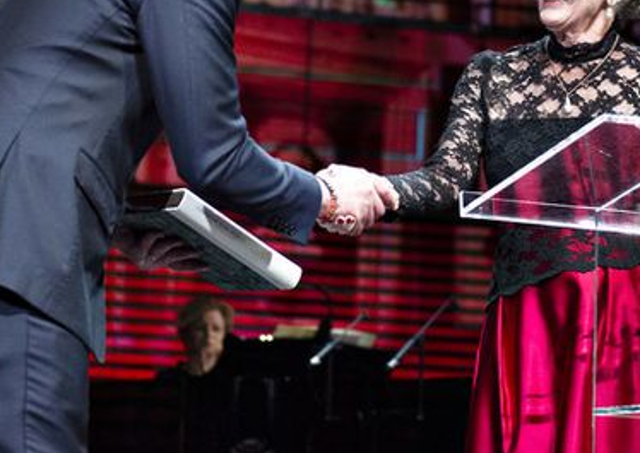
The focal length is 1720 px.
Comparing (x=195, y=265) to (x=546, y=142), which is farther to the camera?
(x=546, y=142)

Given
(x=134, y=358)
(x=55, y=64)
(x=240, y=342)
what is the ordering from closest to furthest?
1. (x=55, y=64)
2. (x=240, y=342)
3. (x=134, y=358)

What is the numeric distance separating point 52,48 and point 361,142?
23.8ft

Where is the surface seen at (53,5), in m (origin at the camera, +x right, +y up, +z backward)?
(-0.33, 0.27, -2.10)

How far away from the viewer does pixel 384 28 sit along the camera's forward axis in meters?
9.48

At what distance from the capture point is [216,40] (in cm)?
214

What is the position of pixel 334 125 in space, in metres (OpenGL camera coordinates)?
(0.08, 0.55, -9.30)

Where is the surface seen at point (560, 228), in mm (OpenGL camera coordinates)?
(405, -3, -2880)

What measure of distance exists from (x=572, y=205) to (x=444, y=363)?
6.27m

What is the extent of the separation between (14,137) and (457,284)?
703 centimetres

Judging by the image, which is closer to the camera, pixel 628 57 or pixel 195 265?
pixel 195 265

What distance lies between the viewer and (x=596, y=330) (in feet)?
8.47

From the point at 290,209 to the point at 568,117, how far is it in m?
0.79

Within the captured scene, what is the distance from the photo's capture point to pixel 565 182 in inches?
98.1

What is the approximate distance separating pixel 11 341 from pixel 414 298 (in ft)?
23.0

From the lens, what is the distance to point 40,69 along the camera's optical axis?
2070mm

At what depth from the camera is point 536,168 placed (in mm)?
2419

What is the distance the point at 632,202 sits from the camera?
8.15 feet

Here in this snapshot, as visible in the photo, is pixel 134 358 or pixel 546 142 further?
pixel 134 358

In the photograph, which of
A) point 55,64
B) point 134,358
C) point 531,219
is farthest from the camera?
point 134,358

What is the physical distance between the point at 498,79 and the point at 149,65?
1.07 m

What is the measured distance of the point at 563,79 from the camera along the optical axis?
9.84ft

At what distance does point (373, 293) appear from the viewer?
897 cm
